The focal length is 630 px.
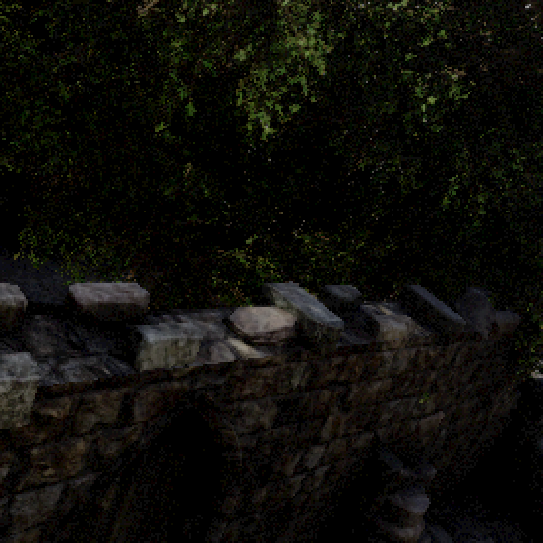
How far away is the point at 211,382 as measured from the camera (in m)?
5.06

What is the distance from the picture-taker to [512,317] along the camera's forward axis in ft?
28.5

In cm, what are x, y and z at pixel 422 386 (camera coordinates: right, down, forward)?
(192, 148, 808)

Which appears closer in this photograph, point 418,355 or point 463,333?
point 418,355

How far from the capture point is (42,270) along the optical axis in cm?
1679

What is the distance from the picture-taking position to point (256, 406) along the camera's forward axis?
5713 mm

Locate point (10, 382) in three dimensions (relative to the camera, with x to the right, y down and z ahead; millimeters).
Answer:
(-1514, 649, 3650)

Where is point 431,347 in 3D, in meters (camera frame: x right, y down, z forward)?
(1.94, 0.92, 7.64)

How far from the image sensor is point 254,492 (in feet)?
21.5

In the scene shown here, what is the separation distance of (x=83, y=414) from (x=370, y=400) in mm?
3887

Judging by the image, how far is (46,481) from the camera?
14.3ft

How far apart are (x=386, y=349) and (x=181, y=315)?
2.56 metres

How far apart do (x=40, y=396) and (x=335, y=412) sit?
368 cm

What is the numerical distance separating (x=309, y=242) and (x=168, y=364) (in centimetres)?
466

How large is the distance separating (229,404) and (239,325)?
68cm

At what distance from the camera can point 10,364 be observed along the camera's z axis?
3708mm

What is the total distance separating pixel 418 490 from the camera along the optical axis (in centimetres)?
880

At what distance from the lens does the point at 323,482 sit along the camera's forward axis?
765 cm

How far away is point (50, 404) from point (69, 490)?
0.95 metres
